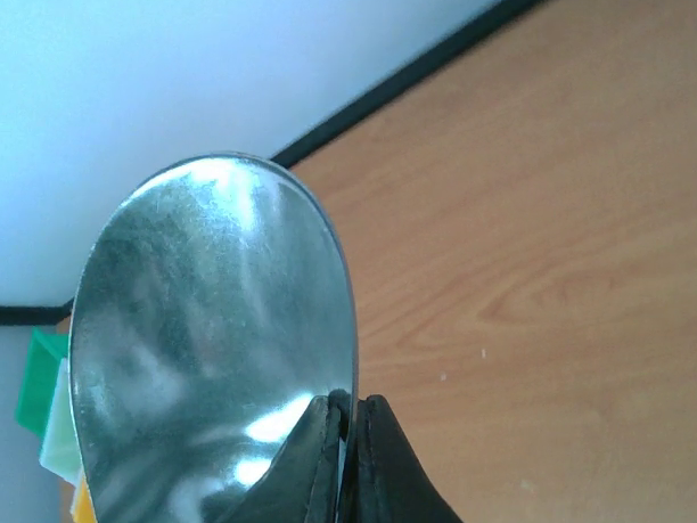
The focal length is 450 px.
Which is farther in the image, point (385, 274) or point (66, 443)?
point (66, 443)

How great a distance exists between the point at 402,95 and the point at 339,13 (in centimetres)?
8.7

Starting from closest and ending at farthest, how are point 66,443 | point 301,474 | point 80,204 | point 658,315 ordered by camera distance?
point 301,474 < point 658,315 < point 80,204 < point 66,443

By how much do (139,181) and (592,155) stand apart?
1.391 ft

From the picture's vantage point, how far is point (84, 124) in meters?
0.368

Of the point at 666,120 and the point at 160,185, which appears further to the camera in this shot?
the point at 666,120

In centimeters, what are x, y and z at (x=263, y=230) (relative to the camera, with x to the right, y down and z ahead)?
(-2.5, -0.9, 13.2)

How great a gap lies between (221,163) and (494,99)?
0.253 meters

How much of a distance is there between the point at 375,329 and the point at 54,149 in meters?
0.323

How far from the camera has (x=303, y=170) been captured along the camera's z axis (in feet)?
1.419

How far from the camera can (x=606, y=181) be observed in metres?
0.269

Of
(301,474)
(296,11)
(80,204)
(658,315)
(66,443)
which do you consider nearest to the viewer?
(301,474)

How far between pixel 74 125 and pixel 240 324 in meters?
0.321

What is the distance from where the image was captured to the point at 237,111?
0.399 metres

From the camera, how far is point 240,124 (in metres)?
0.420

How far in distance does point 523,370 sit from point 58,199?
1.575 ft

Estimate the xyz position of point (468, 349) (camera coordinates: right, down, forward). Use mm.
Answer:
(84, 61, 312)

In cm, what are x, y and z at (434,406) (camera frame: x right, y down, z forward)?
(6.3, 10.5, 32.4)

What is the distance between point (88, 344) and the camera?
160mm

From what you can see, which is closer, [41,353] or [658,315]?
[658,315]

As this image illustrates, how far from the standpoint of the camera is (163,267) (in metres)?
0.154

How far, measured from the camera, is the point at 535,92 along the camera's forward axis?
0.984 feet

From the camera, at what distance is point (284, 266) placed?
132 mm
